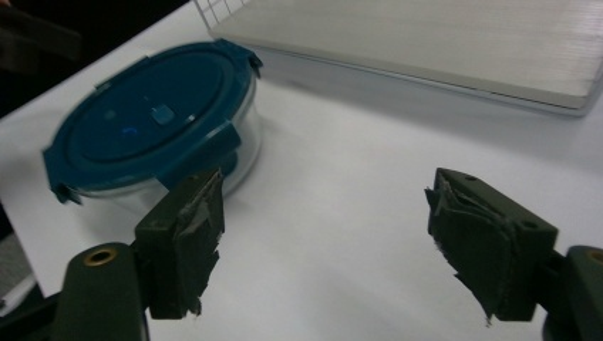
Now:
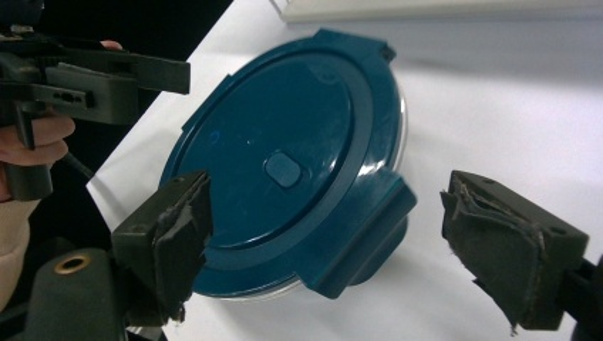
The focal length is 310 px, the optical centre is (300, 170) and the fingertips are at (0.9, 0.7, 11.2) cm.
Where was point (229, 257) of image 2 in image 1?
[102, 167]
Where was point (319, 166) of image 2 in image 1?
[187, 115]
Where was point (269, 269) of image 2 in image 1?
[129, 169]
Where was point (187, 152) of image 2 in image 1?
[97, 102]
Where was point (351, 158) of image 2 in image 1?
[209, 112]
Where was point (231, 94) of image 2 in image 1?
[145, 69]
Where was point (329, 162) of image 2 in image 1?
[194, 113]
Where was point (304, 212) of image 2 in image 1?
[168, 138]
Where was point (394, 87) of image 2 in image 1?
[249, 79]
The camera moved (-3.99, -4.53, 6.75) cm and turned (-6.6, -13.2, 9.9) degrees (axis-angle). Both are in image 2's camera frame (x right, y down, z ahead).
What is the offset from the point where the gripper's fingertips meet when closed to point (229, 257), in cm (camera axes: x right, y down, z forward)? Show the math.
Same point in image 1: (102, 167)
Lens distortion: small
Corrected for the turn = (102, 167) rotated by (6.6, 13.2, -9.9) degrees = (190, 158)
Parallax in y = 158 − 257 = -99 px
Pixels from centre = 158 − 170 = -12 px
Depth = (focal length × move down − pixels from centre × move ahead) / parallax = (310 × (-4.53) − (-12) × 6.75) / (-99) = (-1404.3 − (-81)) / (-99) = -1323.3 / (-99) = 13.4 cm
Right of the camera = (x − centre x) × depth / focal length = (229 − 300) × 13.4 / 310 = -3.1 cm
Down from the camera = (y − centre y) × depth / focal length = (257 − 170) × 13.4 / 310 = 3.8 cm
Offset = (right, down, depth) − fingertips = (-3.1, 3.8, 13.4) − (0.9, 0.7, 11.2) = (-4.0, 3.1, 2.2) cm
Would the fingertips close on that exact spot? no
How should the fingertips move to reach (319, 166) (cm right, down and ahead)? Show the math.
Same point in image 1: (187, 115)
Lens distortion: small
Corrected for the turn = (187, 115) rotated by (6.6, 13.2, -9.9) degrees = (251, 95)
Parallax in y = 95 − 166 = -71 px
Pixels from centre = 95 − 170 = -75 px
Depth = (focal length × move down − pixels from centre × move ahead) / parallax = (310 × (-4.53) − (-75) × 6.75) / (-71) = (-1404.3 − (-506.25)) / (-71) = -898.05 / (-71) = 12.6 cm
Right of the camera = (x − centre x) × depth / focal length = (319 − 300) × 12.6 / 310 = 0.8 cm
Down from the camera = (y − centre y) × depth / focal length = (166 − 170) × 12.6 / 310 = -0.2 cm
Offset = (right, down, depth) − fingertips = (0.8, -0.2, 12.6) − (0.9, 0.7, 11.2) = (-0.1, -0.9, 1.4) cm
Would the fingertips close on that exact spot? no
